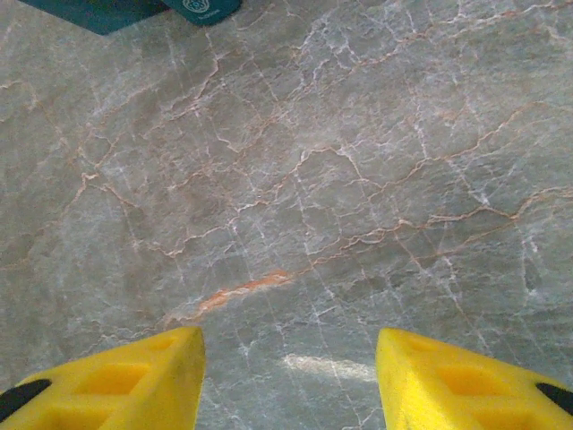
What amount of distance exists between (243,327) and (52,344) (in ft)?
0.498

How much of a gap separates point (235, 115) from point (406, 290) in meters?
0.097

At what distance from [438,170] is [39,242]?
9.26 inches

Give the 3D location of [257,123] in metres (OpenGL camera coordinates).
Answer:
(-0.013, 0.036, -0.143)

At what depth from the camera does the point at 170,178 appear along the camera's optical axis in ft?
0.547

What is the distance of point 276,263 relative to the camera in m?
0.144

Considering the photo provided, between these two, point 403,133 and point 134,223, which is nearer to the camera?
point 403,133

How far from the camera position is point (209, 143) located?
155mm

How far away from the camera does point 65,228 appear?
0.207m

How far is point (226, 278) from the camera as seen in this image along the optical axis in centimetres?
15.6

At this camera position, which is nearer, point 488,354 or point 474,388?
point 474,388

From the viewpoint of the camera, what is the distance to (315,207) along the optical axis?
0.134 m

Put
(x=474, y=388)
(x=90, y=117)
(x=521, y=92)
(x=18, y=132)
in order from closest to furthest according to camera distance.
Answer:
(x=474, y=388), (x=521, y=92), (x=90, y=117), (x=18, y=132)

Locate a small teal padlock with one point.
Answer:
(202, 7)

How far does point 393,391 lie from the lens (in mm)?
80

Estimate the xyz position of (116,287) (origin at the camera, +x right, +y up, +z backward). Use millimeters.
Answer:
(-94, -41, -189)

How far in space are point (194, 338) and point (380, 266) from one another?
69 millimetres

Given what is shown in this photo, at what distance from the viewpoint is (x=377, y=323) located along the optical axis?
12.6cm
